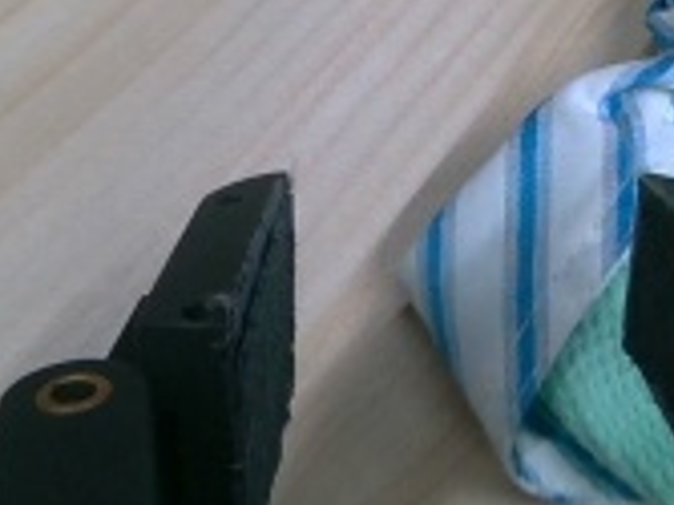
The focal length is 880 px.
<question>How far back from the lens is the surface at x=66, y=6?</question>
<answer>0.157 meters or so.</answer>
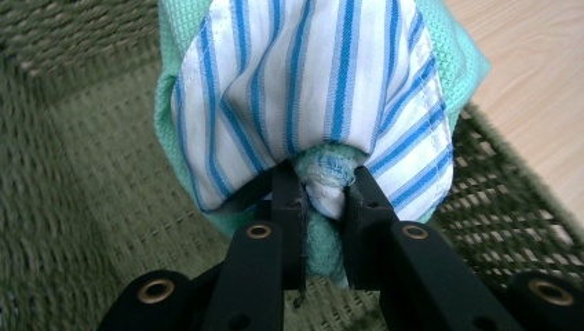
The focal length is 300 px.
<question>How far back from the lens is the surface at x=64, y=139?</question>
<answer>0.268 meters or so.</answer>
